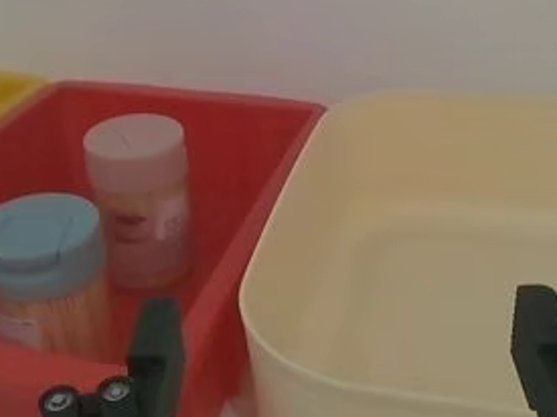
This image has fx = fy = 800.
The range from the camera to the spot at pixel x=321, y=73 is 21 in.
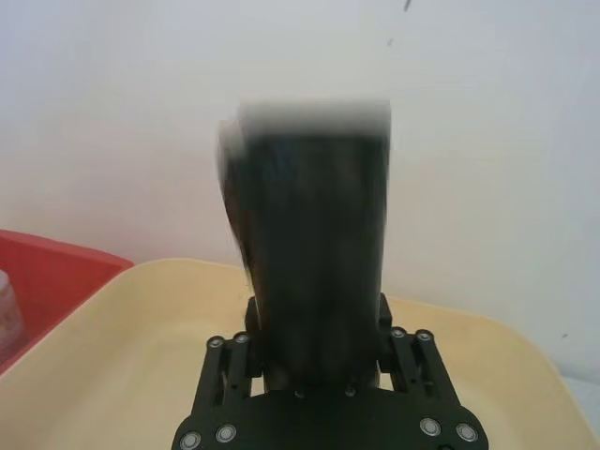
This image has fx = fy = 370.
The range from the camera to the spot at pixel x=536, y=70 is 12 in.
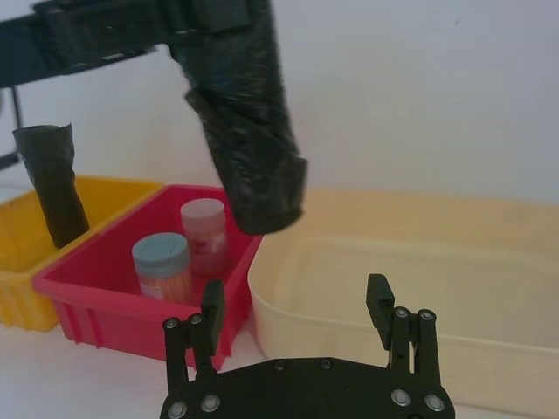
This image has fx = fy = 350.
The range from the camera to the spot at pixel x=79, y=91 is 22 in.
